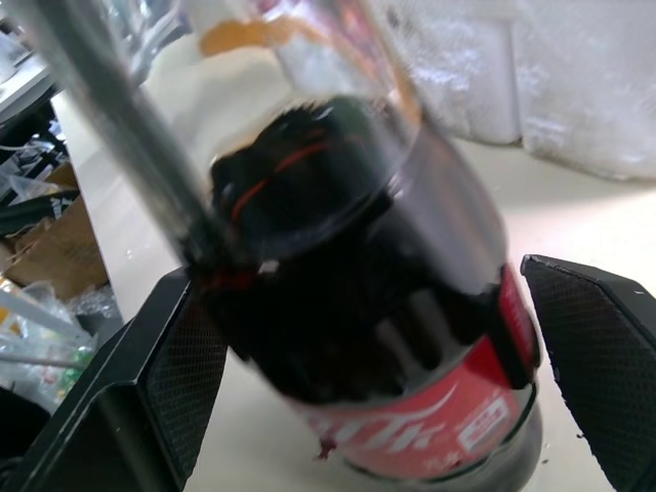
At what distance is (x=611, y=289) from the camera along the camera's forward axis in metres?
0.069

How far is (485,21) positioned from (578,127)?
0.058 meters

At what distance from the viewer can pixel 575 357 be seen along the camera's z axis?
75 millimetres

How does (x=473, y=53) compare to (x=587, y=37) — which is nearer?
(x=587, y=37)

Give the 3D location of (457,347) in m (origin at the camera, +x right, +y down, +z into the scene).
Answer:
(0.023, 0.018, 0.070)

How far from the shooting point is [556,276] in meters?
0.083

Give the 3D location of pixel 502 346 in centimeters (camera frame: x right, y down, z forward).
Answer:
(3.5, 2.0, 7.8)

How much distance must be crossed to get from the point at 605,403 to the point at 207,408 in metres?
0.070

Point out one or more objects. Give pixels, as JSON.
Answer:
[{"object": "dark glass", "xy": [409, 359]}]

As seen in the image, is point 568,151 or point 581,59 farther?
point 568,151

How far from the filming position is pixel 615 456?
6.5 cm

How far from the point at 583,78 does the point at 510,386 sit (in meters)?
0.128

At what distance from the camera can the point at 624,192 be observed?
17.8 cm

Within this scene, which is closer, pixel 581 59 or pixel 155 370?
pixel 155 370

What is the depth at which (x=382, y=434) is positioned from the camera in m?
0.070

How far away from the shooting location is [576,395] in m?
0.074

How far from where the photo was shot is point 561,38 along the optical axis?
0.470ft
